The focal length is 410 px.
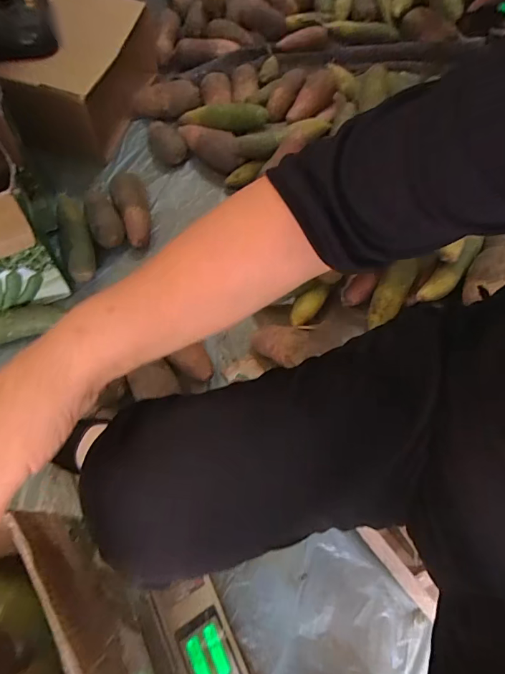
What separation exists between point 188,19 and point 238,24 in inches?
6.61

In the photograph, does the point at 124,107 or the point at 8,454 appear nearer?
the point at 8,454

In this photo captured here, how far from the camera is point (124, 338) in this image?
0.225m

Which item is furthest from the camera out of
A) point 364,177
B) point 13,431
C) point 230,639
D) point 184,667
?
point 230,639

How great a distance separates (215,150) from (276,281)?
0.750m

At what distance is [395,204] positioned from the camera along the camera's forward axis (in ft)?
0.742

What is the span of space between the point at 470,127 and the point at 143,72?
112.1 cm

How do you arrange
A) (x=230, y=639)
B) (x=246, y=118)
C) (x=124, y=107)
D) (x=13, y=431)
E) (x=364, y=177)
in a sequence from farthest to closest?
(x=124, y=107) > (x=246, y=118) > (x=230, y=639) > (x=364, y=177) > (x=13, y=431)

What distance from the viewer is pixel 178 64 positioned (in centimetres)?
107.3

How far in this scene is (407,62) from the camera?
1.107 meters

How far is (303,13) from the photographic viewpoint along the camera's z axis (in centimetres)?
114.1

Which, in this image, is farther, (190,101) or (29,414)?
(190,101)

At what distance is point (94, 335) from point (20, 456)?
6.9cm

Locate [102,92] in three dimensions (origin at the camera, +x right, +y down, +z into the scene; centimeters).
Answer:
(-41.1, -66.7, 107.7)

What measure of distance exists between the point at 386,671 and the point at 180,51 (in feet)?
4.432

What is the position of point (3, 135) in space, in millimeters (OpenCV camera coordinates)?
(-403, -326, 633)

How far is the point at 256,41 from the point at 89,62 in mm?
453

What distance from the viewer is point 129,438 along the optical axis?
0.922 feet

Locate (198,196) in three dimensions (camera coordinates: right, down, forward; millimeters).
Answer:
(-123, -319, 912)

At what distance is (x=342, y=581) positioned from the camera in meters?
0.597

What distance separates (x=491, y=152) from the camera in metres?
0.186

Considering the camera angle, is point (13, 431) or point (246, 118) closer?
point (13, 431)

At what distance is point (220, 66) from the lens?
1.064 m
